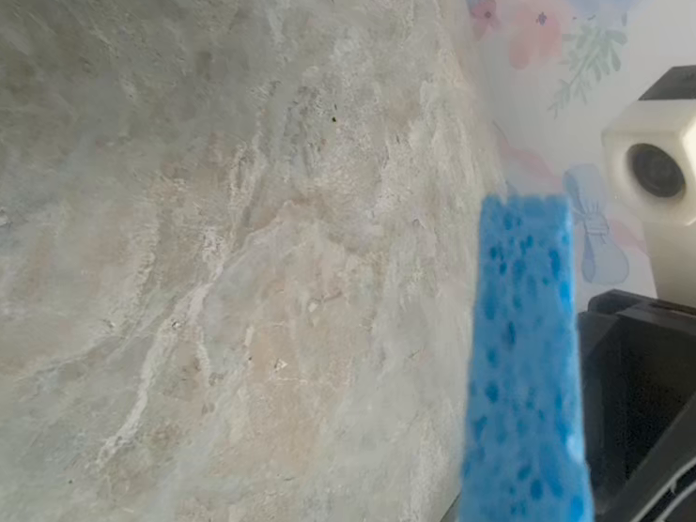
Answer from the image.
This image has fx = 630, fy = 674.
depth reading for the spot at pixel (x=30, y=181) = 32.1 centimeters
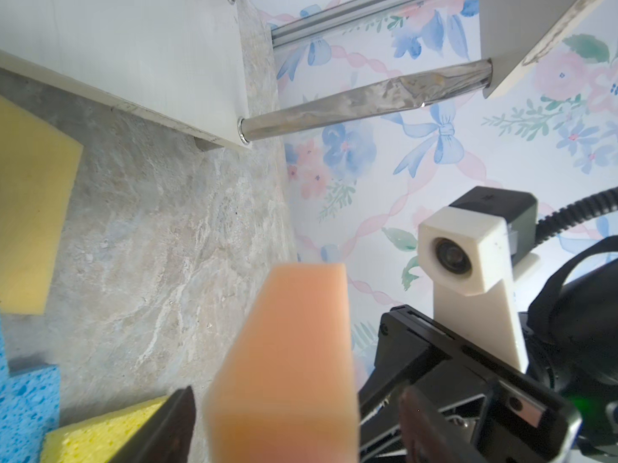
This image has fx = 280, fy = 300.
depth reading for the spot at pixel (x=460, y=216) = 13.3 centimeters
